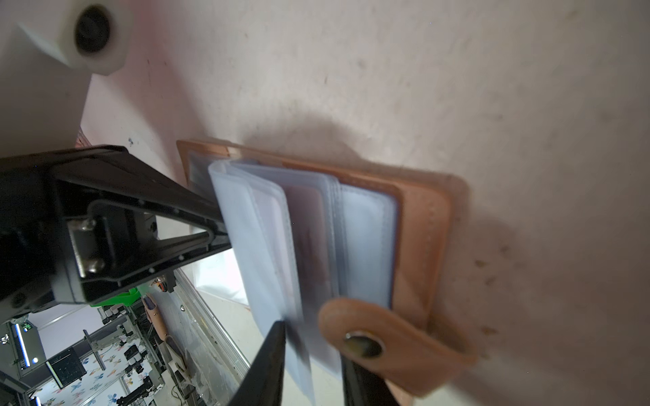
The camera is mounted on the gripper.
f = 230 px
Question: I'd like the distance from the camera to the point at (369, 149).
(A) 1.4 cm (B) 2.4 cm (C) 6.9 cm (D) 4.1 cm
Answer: C

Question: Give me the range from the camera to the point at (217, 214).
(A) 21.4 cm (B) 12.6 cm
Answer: B

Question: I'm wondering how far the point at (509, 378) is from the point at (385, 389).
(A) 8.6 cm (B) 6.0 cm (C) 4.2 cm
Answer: C

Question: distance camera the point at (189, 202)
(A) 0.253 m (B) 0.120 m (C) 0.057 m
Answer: B

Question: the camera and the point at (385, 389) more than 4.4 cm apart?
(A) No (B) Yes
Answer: B

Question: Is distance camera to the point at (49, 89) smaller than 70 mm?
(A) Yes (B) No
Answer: B

